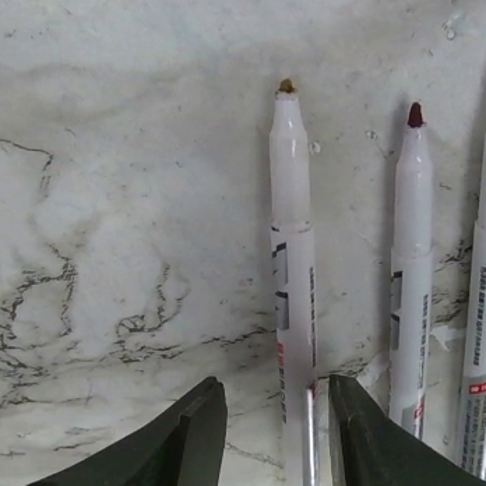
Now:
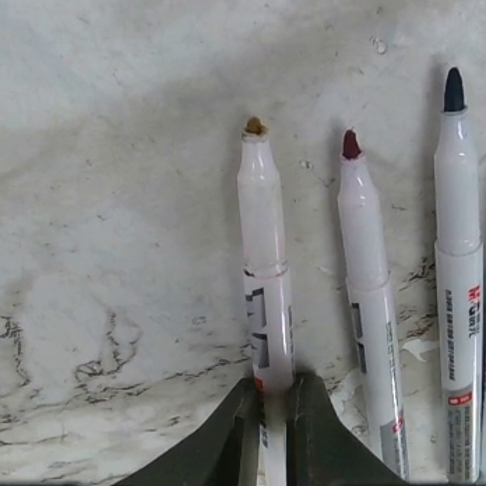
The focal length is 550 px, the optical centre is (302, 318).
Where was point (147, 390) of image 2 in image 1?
[182, 353]
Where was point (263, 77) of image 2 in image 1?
[347, 47]
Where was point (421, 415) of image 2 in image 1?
[438, 410]
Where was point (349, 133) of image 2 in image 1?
[415, 105]
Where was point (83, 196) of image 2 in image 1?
[167, 141]
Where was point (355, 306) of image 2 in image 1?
[397, 275]
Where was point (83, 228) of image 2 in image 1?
[159, 173]
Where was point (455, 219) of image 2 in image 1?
out of view
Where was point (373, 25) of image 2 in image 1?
[447, 13]
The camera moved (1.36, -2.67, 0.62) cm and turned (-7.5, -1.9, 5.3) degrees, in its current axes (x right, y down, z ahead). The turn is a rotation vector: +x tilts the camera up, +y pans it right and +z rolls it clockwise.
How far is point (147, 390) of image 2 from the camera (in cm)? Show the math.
Same point in image 1: (182, 353)
Lens distortion: small
With the camera's turn undone = (182, 353) rotated by (7.5, 1.9, -5.3) degrees = (201, 291)
Parallax in y = 291 - 390 = -99 px
Pixels from centre = 291 - 318 = -27 px
Depth = (focal length * move down - pixels from centre * move ahead) / parallax = (550 * (-2.67) - (-27) * 0.62) / (-99) = (-1468.5 - (-16.74)) / (-99) = -1451.76 / (-99) = 14.7 cm
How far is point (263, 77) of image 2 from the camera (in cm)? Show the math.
Same point in image 1: (347, 47)
Lens distortion: small
With the camera's turn undone = (347, 47) rotated by (7.5, 1.9, -5.3) degrees = (339, -54)
Parallax in y = -54 - 77 = -131 px
Pixels from centre = -54 - 318 = -372 px
Depth = (focal length * move down - pixels from centre * move ahead) / parallax = (550 * (-2.67) - (-372) * 0.62) / (-131) = (-1468.5 - (-230.64)) / (-131) = -1237.86 / (-131) = 9.4 cm
